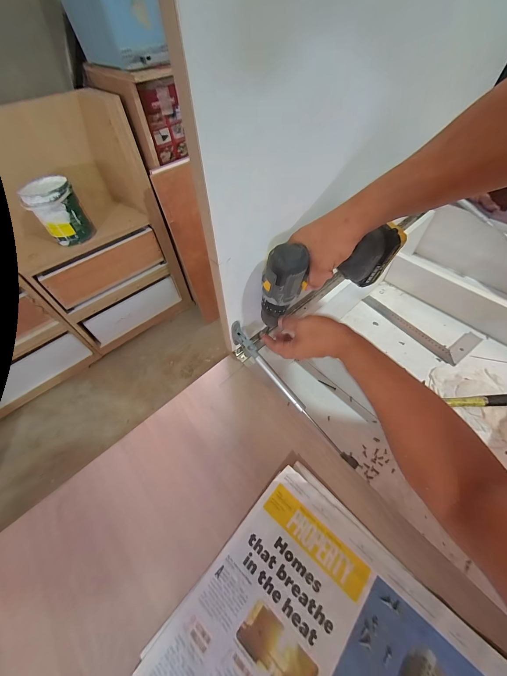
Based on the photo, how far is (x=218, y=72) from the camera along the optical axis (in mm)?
304

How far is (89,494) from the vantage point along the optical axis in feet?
1.201

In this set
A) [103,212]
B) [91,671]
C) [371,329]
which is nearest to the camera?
[91,671]

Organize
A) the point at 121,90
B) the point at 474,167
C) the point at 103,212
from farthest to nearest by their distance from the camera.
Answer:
1. the point at 103,212
2. the point at 121,90
3. the point at 474,167

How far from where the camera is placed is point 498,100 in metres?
0.215

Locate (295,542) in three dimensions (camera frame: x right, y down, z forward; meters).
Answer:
(0.054, 0.262, 0.322)

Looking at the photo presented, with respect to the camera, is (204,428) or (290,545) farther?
(204,428)

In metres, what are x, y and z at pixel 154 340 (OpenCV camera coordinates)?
(-0.584, 0.014, 1.488)

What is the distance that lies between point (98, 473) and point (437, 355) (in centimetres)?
79.6

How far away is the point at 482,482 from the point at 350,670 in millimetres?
238

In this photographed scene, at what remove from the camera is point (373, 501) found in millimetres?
351

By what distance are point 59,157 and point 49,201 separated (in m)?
0.363

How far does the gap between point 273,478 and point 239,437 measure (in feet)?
0.254

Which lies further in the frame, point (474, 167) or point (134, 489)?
point (134, 489)

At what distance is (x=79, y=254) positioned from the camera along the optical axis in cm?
108.0

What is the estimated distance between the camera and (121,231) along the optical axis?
1121 millimetres

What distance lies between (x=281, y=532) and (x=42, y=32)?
5.487 feet

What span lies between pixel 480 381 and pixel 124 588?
0.804 metres

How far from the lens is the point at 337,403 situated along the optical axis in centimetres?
61.1

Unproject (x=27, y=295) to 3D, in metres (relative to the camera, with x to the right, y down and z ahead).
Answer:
(-0.924, -0.175, 1.030)

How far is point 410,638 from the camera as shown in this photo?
27.1 centimetres

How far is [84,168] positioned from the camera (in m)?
1.147

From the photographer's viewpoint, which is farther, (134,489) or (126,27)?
(126,27)
